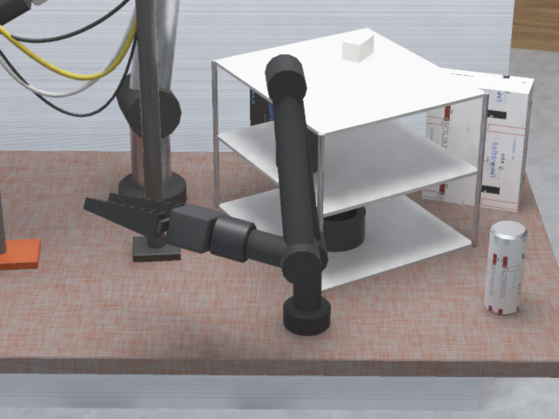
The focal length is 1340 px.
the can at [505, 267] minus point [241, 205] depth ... -33 centimeters
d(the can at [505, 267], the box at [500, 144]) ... 34 centimeters
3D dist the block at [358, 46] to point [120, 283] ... 53 centimeters
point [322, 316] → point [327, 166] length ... 29 centimeters
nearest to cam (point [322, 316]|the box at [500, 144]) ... point [322, 316]
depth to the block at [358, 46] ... 211 centimeters
